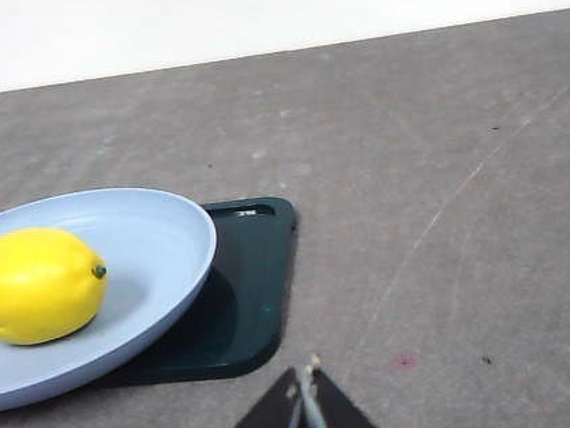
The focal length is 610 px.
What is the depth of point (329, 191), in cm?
43.2
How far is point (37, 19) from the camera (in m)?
0.721
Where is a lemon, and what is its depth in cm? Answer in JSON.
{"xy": [29, 286], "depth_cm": 29.9}
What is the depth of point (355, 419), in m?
0.104
